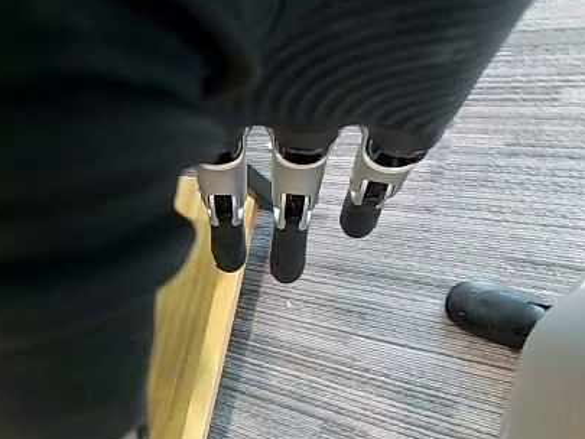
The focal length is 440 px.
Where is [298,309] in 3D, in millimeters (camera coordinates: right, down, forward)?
(9, 131, 618)

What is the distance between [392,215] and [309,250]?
0.122 m

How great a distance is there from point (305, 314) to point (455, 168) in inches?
10.73

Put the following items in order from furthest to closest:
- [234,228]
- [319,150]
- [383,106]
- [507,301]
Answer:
1. [507,301]
2. [234,228]
3. [319,150]
4. [383,106]

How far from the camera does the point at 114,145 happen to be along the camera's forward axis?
4.6cm

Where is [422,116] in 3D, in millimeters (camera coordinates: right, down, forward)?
(25, -19, 90)

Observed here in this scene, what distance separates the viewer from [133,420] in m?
0.058

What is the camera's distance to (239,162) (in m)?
0.123

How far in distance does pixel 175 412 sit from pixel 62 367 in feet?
1.830

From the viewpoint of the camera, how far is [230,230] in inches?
5.93

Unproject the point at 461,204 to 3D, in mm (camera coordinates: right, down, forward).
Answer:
(210, -16, 569)

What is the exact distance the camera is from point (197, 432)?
52.9 cm

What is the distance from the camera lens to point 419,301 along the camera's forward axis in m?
0.559

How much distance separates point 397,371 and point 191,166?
549mm

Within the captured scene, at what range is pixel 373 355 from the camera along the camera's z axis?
1.848 ft

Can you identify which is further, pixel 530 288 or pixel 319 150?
pixel 530 288

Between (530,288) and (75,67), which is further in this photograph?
(530,288)

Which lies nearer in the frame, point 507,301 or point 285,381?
point 507,301

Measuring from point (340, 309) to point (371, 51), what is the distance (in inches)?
21.62

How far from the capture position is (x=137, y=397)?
2.31 inches

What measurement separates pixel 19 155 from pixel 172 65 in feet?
0.062

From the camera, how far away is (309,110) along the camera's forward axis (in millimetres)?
78

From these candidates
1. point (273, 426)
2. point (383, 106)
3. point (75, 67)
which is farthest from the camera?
point (273, 426)
